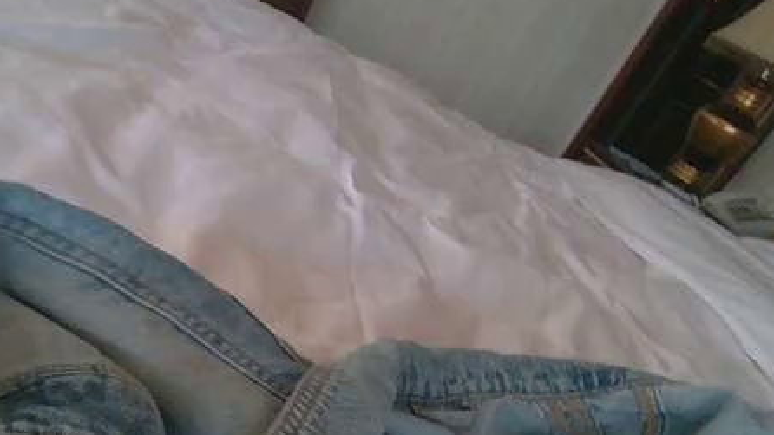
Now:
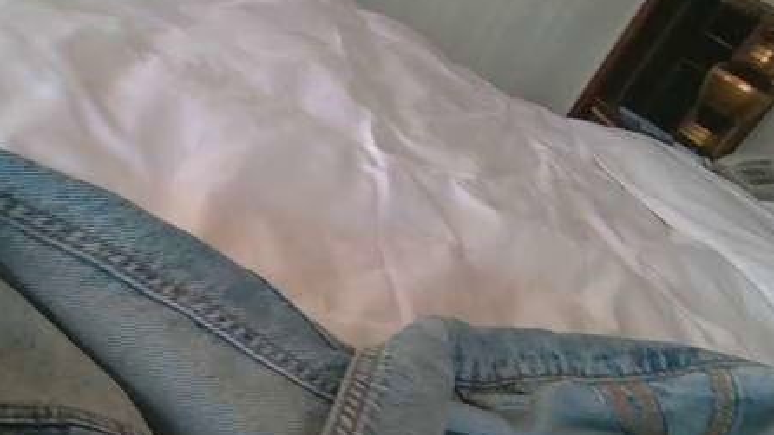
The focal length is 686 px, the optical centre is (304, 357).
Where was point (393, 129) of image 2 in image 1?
[373, 171]
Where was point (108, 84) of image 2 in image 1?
[109, 133]
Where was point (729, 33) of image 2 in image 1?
[720, 77]
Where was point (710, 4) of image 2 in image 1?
[697, 50]
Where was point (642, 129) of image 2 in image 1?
[631, 168]
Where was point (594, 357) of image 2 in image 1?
[534, 376]
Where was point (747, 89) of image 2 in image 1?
[732, 131]
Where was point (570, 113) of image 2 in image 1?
[563, 154]
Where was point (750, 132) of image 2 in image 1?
[737, 171]
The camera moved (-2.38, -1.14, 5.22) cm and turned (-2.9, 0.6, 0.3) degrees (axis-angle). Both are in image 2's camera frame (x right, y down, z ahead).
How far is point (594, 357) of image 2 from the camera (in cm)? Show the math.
Match in image 1: (534, 376)
Lens distortion: small
Corrected for the turn = (534, 376) rotated by (2.9, -0.6, -0.3) degrees = (526, 340)
Disparity in x = 526 - 594 = -68 px
Pixels from centre = 526 - 304 = 222 px
Depth = (focal length * move right - pixels from centre * move ahead) / disparity = (686 * (-2.38) - 222 * 5.22) / (-68) = (-1632.68 - 1158.84) / (-68) = -2791.52 / (-68) = 41.1 cm
